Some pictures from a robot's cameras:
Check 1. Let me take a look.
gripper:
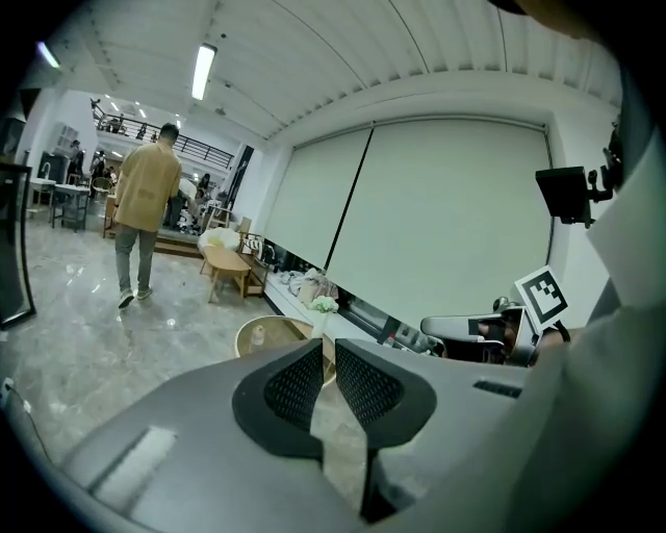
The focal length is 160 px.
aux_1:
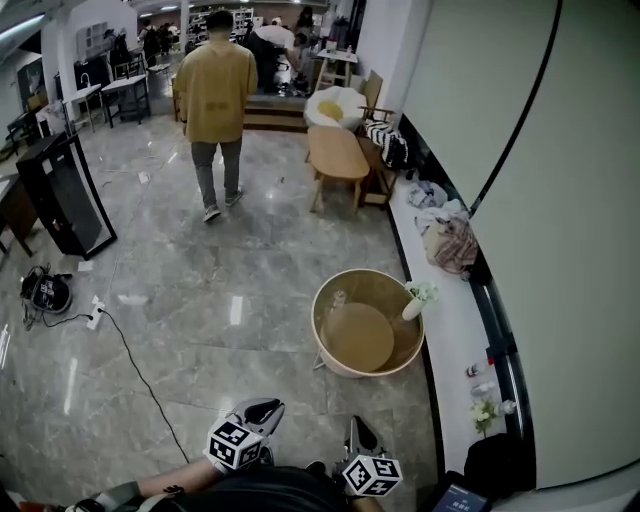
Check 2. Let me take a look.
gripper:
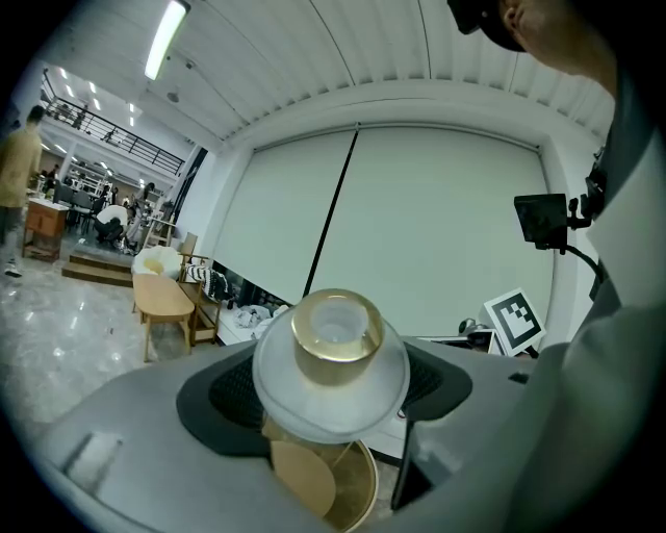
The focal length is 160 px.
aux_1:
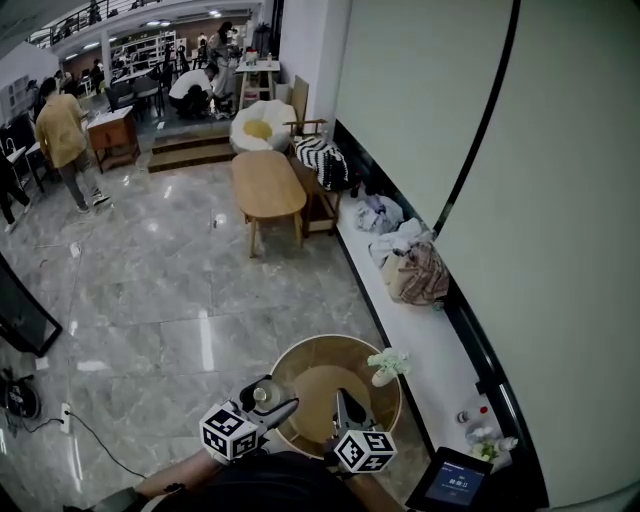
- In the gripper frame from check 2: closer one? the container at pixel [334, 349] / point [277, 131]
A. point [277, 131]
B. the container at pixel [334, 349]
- B
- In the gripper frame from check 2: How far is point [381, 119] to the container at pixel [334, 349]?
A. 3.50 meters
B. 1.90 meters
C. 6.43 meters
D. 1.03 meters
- B
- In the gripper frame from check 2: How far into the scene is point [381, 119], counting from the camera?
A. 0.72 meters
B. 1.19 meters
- B
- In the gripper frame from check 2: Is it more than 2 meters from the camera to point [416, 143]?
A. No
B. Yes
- A
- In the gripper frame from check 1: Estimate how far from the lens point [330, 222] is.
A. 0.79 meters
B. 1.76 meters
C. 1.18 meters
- B
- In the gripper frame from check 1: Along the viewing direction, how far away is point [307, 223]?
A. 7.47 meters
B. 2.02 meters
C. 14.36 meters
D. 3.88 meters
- B
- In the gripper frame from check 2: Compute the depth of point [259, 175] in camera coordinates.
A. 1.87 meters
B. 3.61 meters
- A
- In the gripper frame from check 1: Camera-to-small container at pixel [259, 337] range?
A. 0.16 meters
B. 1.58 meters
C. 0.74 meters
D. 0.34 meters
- C
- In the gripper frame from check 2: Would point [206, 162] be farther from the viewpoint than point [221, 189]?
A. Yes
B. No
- A
